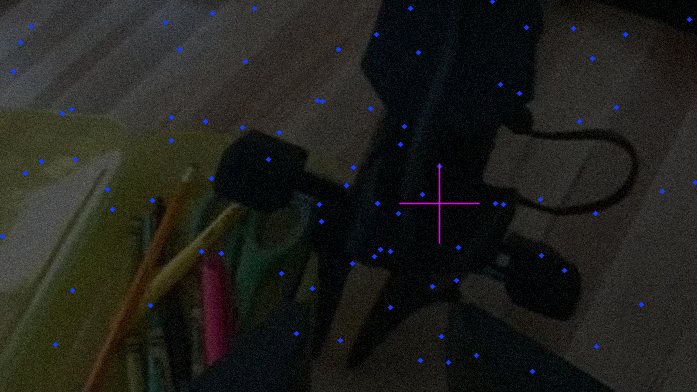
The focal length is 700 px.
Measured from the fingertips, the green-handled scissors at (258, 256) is 299 mm away.
